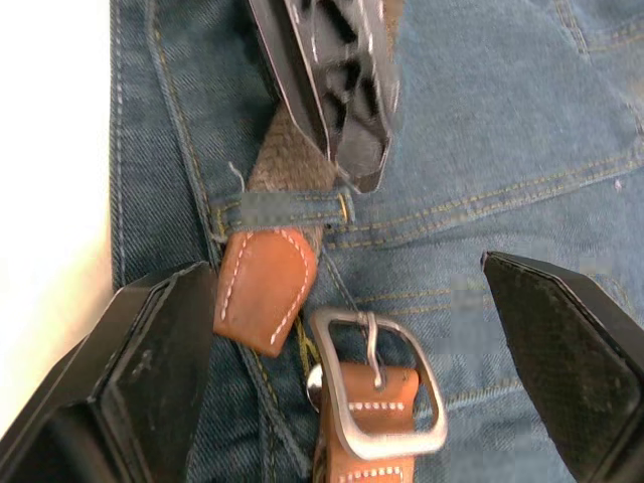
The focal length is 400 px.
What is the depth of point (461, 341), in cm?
14.5
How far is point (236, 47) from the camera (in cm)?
14.4
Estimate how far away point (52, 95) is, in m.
0.131
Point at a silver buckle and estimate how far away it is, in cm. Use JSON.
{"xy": [365, 447], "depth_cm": 9.6}
